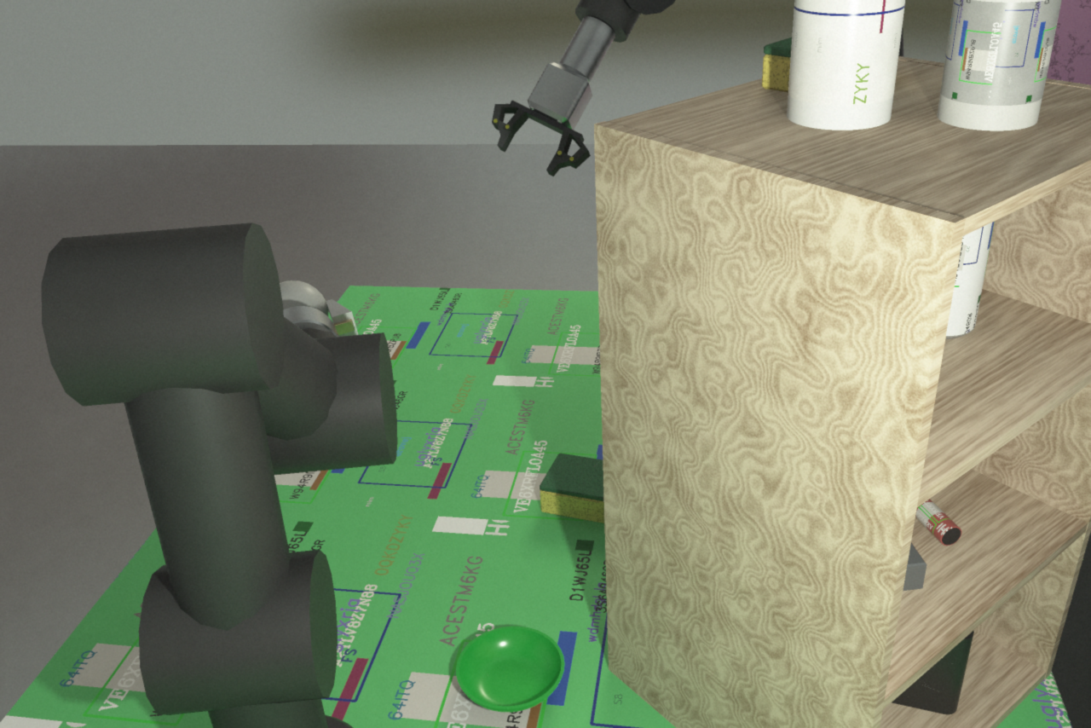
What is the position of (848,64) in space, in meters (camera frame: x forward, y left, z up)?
(0.582, -0.182, 0.180)

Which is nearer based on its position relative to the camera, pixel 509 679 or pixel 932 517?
pixel 932 517

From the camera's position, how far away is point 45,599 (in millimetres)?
2301

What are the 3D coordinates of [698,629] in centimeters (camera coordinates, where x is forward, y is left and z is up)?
(74.7, -11.8, -20.5)

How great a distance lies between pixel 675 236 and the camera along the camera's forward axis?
615 mm

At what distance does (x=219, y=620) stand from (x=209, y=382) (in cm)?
17.1

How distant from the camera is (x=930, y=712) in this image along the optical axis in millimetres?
814

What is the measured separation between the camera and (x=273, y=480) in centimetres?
64.3

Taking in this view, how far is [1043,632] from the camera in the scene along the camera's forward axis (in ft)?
2.73

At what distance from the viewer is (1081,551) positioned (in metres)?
0.78

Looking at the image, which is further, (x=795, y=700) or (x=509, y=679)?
(x=509, y=679)

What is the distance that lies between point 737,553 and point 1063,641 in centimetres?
126.3

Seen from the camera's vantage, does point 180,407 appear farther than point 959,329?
No

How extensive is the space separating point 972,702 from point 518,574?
43.6 centimetres

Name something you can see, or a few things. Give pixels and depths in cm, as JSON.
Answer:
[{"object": "bowl", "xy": [510, 668], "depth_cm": 88.7}]

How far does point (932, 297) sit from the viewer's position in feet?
1.58

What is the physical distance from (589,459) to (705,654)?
38.8 centimetres

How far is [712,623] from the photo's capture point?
729 millimetres
